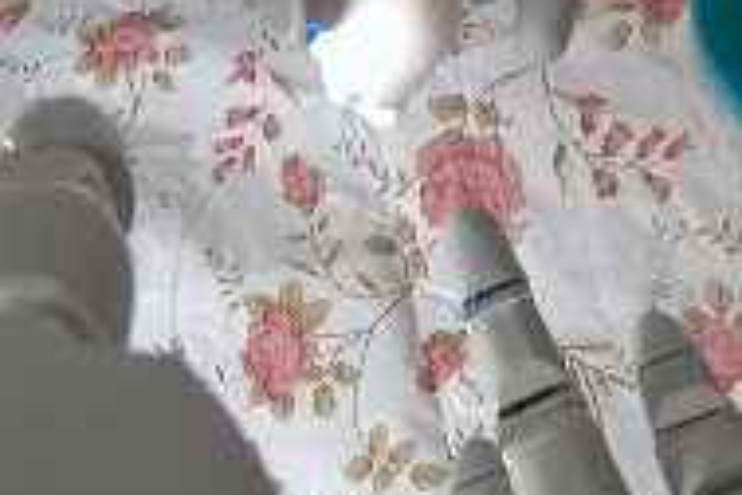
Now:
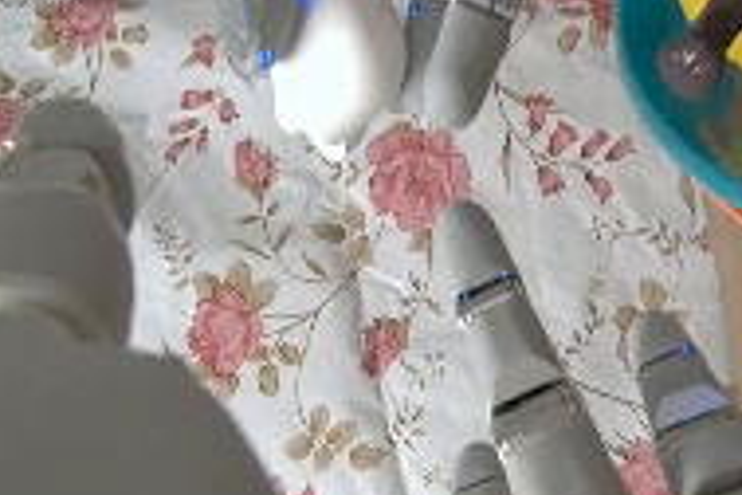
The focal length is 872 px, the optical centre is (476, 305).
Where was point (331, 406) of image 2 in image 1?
[390, 425]
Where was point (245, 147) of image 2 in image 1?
[292, 163]
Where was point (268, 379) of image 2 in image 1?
[324, 399]
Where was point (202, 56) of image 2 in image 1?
[244, 74]
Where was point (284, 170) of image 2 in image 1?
[332, 185]
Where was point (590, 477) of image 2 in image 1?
on the gripper
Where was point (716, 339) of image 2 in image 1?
out of view
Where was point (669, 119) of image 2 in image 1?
out of view
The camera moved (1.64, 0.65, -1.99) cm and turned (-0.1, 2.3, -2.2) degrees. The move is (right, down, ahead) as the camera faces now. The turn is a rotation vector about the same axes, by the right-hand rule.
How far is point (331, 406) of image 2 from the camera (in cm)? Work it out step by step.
Same point in image 1: (390, 425)
Lens distortion: small, but non-square pixels can throw off triangulation
Depth ≈ 63.7 cm
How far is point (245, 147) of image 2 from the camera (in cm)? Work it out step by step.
Same point in image 1: (292, 163)
Lens distortion: small, but non-square pixels can throw off triangulation
Depth ≈ 69.1 cm
